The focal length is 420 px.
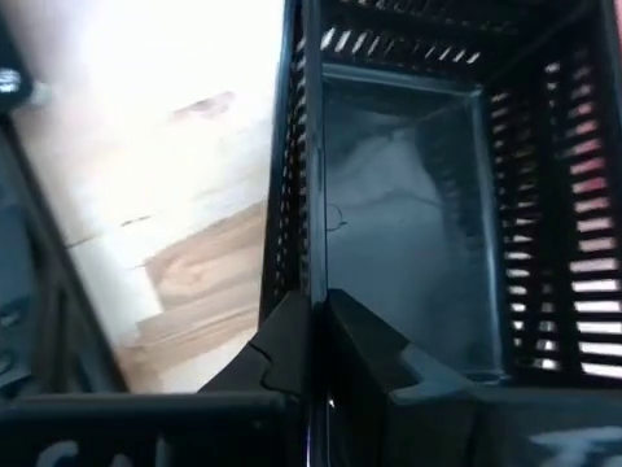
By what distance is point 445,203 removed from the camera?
193 mm

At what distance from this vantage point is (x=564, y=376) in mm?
160

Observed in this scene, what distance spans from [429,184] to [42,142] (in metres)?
0.186

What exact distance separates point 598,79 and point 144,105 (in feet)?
0.610

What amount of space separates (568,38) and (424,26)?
0.052 meters

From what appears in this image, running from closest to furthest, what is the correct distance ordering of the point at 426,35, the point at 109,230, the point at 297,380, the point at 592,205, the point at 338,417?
the point at 297,380, the point at 338,417, the point at 592,205, the point at 426,35, the point at 109,230

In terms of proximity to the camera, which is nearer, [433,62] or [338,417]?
[338,417]

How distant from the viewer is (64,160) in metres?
0.196

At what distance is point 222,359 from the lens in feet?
0.702

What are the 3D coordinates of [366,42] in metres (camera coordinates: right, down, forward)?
(0.023, -0.081, 0.182)

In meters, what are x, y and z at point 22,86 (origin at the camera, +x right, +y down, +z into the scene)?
(-0.124, -0.063, 0.169)

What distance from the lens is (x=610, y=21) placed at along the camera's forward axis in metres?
0.154

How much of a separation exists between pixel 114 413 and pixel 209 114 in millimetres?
186

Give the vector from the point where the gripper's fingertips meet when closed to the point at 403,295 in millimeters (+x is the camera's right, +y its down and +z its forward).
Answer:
(38, 6, 70)

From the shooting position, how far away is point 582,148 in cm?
15.9

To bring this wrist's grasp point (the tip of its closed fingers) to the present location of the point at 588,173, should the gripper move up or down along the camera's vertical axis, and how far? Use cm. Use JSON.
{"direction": "up", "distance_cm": 4.2}

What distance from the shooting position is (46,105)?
0.192 m

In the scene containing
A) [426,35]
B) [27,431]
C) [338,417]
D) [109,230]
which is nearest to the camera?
[27,431]

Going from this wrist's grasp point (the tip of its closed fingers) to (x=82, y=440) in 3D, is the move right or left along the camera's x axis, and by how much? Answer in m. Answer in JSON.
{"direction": "left", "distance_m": 0.020}

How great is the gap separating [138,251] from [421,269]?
0.136 metres

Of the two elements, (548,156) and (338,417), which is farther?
(548,156)

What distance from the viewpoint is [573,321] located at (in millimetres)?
159

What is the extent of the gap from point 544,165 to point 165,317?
0.184 metres

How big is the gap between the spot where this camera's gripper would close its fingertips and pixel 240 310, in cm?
11.1

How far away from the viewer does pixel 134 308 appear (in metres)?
0.206

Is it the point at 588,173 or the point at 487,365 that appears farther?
the point at 487,365

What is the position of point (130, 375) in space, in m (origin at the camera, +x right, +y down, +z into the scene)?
(-0.094, 0.074, 0.209)
